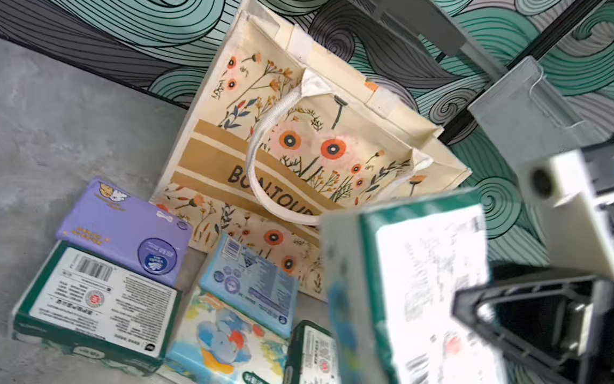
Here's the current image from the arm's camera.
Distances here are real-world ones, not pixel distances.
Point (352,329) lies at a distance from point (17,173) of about 18 inches.
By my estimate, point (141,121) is 24 inches from the camera.
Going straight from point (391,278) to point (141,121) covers 22 inches.
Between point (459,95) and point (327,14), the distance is 17 inches.
